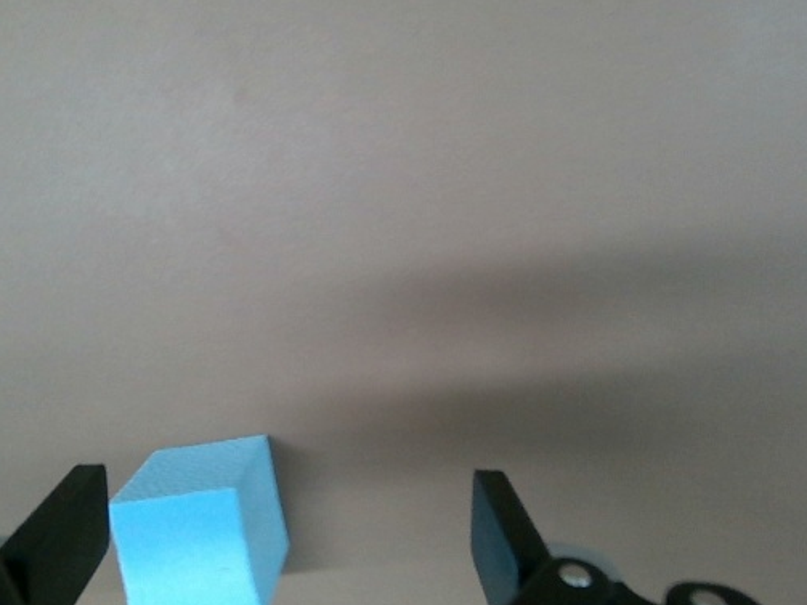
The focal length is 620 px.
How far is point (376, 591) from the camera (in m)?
0.313
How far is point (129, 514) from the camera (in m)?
0.260
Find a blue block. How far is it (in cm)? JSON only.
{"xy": [198, 527], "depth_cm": 25.9}
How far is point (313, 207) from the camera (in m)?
0.298
